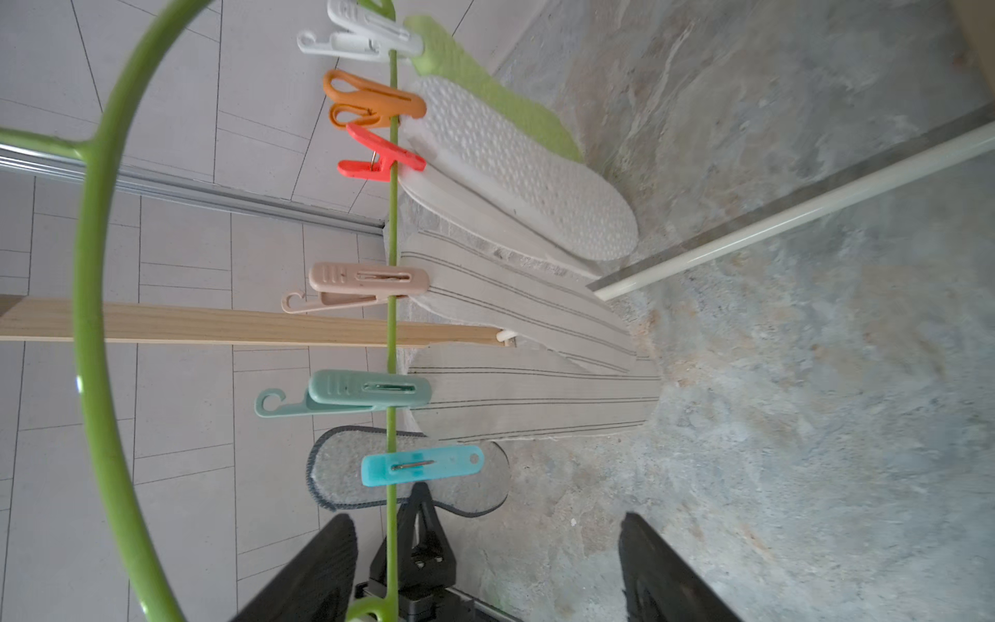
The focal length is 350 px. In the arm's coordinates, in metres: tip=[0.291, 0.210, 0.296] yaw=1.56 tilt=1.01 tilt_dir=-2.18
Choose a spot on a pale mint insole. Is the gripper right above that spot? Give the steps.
Pale mint insole: at (500, 96)
Going straight down, the gripper lands at: (778, 411)
Offset right in the image ≈ -0.110 m
Offset up in the image ≈ 0.212 m
Image right, in the arm's axes = (cos(yaw), sin(yaw)) = (cos(1.56), sin(1.56)) = (0.011, 1.000)
Image up, in the arm's axes = (-sin(yaw), cos(yaw)) = (-1.000, 0.011)
Move = offset right × image right + offset up × image up = -0.110 × (0.011, 1.000) + 0.212 × (-1.000, 0.011) = (-0.213, -0.108) m
Target = tip + move = (0.291, 0.210) + (-0.213, -0.108) = (0.078, 0.102) m
Length of the move = √((-0.213)² + (-0.108)²) = 0.239 m
Lined up (within 0.02 m)? 0.239 ≥ 0.02, so no
